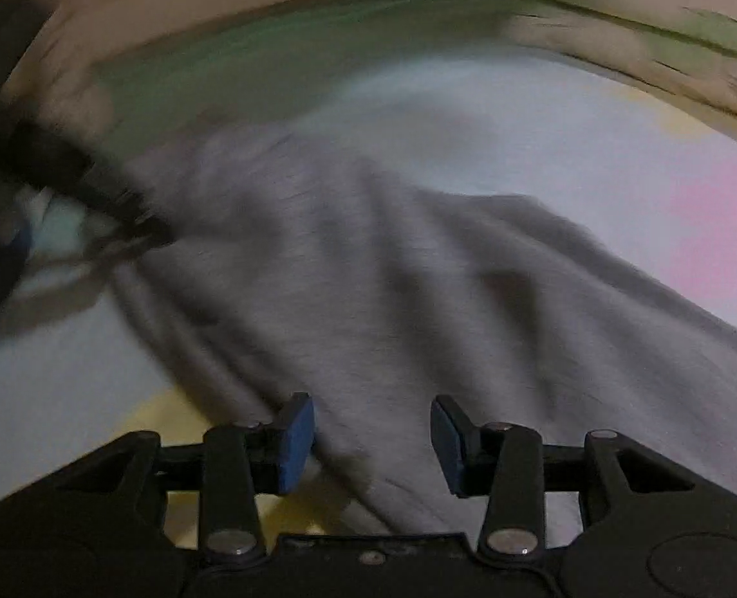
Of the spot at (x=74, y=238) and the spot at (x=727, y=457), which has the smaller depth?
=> the spot at (x=727, y=457)
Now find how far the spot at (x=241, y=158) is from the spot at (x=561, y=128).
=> 281 mm
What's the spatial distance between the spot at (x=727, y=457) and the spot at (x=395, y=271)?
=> 193 mm
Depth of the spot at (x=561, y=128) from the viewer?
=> 395 mm
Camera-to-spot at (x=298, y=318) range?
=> 232 mm
